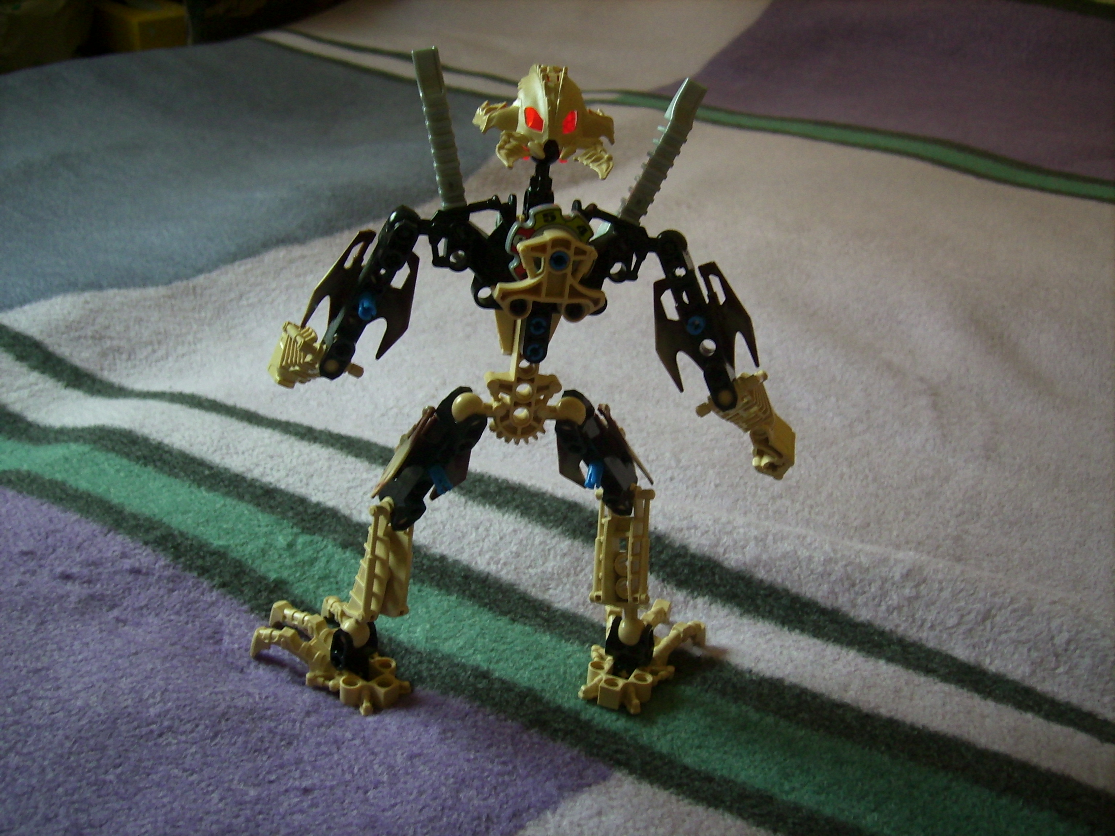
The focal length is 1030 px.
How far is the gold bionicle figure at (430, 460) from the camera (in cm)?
33.3
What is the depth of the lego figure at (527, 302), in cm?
33.3
